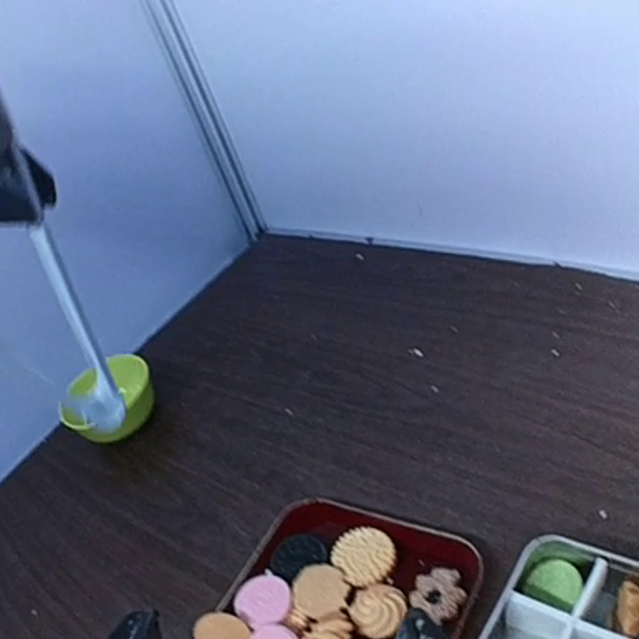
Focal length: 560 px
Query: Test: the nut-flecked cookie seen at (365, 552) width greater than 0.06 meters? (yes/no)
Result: No
